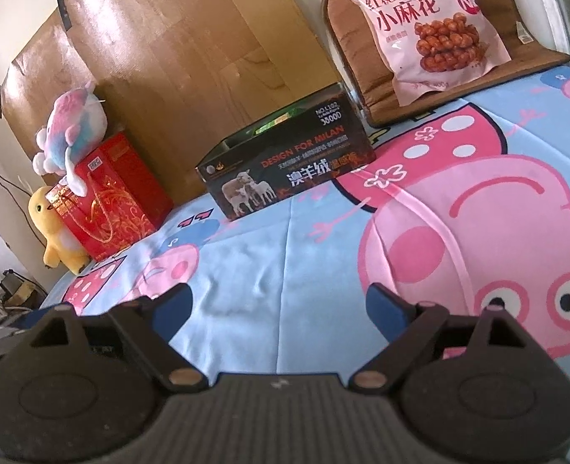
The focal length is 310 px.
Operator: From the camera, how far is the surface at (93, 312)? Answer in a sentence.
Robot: The surface at (93, 312) sits 40.6 cm from the camera.
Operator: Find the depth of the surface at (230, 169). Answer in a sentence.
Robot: In camera coordinates, the surface at (230, 169) has a depth of 36.6 cm.
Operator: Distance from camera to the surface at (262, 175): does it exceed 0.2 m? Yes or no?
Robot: Yes.
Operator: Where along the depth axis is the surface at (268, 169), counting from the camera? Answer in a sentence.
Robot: In this image, the depth of the surface at (268, 169) is roughly 35.9 cm.
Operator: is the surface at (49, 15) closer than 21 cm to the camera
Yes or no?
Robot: No.
